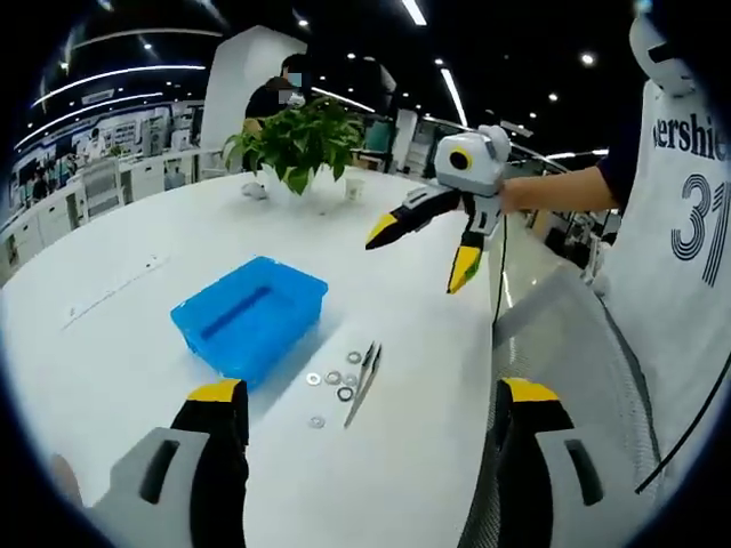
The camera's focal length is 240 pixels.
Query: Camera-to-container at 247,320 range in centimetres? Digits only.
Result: 28.3
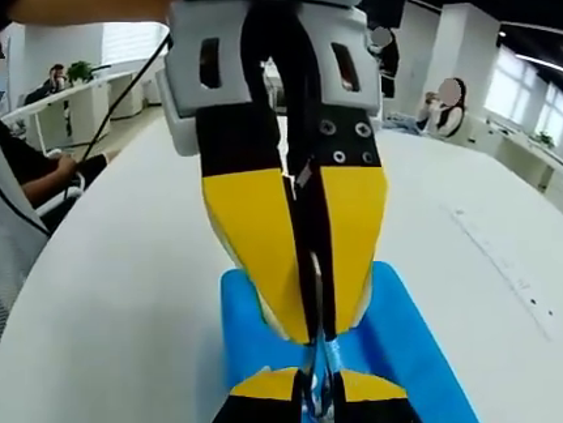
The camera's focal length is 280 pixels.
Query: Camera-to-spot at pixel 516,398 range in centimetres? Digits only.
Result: 12.6
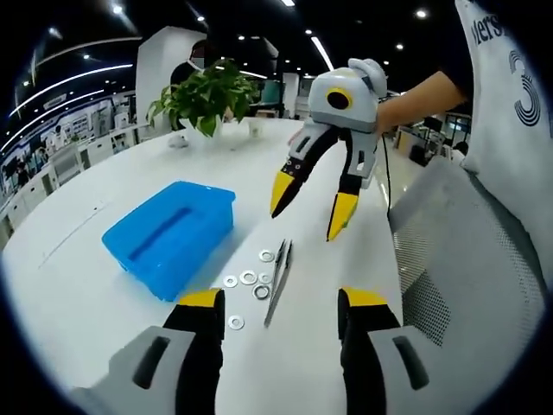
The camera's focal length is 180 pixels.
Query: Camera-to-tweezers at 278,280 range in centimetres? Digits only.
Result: 19.2
